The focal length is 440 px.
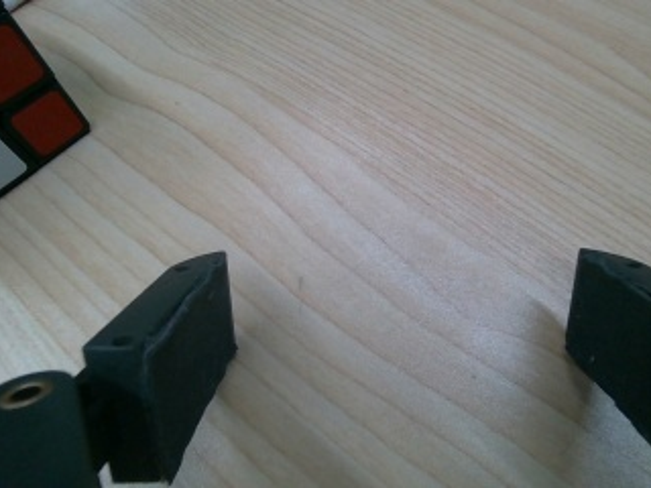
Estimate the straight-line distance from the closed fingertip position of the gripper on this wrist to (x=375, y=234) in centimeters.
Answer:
1.1

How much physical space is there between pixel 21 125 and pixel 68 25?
0.068 m

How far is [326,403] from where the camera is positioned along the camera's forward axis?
9.6 centimetres

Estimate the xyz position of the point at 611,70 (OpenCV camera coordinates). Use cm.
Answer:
(9.5, -5.8, 14.0)

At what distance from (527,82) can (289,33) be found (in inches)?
3.30

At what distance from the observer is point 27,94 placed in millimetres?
120

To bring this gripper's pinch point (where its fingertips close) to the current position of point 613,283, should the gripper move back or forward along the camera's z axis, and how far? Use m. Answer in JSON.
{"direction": "back", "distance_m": 0.041}

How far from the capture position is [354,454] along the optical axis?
9.1 cm

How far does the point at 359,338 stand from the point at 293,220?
37 millimetres

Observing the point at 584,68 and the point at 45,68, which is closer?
the point at 45,68

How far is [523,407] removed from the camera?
0.092 meters

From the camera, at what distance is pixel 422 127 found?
0.133 meters

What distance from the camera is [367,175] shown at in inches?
4.94

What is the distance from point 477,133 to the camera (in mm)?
130

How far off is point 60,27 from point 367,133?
4.85 inches

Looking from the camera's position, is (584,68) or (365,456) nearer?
(365,456)

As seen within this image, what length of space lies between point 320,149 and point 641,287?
0.296 feet

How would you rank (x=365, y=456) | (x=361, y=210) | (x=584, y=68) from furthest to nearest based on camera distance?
(x=584, y=68) → (x=361, y=210) → (x=365, y=456)

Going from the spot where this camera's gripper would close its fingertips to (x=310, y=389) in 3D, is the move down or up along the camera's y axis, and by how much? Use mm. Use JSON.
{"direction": "down", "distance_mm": 25}

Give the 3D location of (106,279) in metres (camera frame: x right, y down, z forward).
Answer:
(-0.054, 0.009, 0.116)

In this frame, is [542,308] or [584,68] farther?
[584,68]

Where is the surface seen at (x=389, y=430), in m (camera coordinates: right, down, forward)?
(0.014, 0.039, 0.092)

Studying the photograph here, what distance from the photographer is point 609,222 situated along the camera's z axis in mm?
112

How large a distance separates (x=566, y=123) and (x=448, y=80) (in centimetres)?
3.9

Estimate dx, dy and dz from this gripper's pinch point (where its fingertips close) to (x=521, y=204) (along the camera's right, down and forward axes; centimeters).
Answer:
(3.5, -1.7, 0.5)

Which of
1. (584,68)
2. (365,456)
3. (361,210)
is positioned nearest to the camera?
(365,456)

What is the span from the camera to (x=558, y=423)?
0.294 feet
